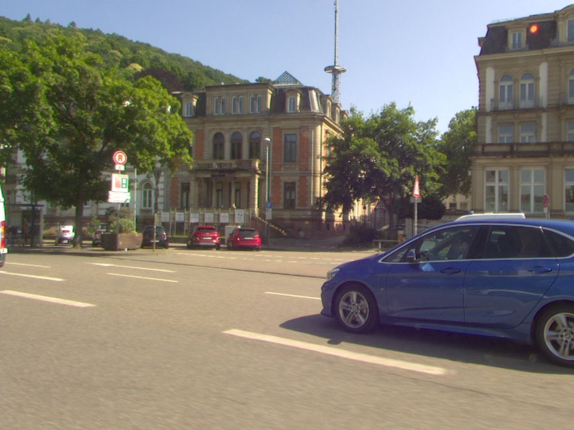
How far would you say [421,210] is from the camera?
6340 cm

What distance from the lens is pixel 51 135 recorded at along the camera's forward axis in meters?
25.3

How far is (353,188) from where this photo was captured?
33.0m

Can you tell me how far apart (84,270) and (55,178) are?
41.2 ft

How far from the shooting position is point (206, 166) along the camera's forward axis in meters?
42.9

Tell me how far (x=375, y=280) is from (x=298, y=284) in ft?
20.6

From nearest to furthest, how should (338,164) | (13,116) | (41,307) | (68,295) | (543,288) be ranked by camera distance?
(543,288)
(41,307)
(68,295)
(13,116)
(338,164)

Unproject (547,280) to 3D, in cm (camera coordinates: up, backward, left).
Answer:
(-68, -476, -280)

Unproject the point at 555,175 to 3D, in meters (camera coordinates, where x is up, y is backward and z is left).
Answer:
(2.51, -29.21, -17.78)

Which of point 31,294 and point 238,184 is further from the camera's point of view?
point 238,184

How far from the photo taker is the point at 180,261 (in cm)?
1846

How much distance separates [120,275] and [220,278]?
2734 mm

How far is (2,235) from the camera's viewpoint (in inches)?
421

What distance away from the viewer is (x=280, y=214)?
1686 inches

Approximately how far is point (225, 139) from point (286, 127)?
593 cm

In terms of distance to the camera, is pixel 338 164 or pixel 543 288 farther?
pixel 338 164

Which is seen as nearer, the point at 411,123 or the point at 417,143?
the point at 417,143

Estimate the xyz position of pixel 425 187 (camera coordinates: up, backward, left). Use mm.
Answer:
(1943, -33487, -10151)

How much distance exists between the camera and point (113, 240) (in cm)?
2347

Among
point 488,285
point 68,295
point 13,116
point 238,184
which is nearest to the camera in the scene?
point 488,285

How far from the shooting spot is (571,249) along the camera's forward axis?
4.66 metres

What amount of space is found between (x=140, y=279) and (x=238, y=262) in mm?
6035

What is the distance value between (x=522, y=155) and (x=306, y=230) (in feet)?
62.4
